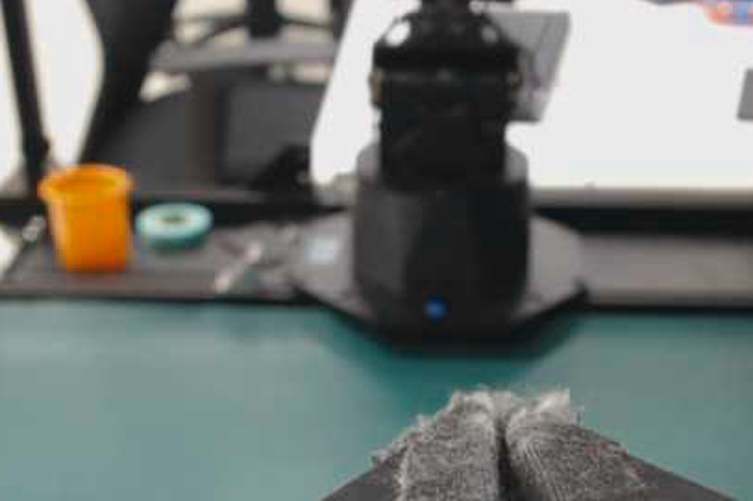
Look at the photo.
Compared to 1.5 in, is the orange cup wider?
Yes

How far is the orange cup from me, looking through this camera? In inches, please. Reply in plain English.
Approximately 33.7 in.

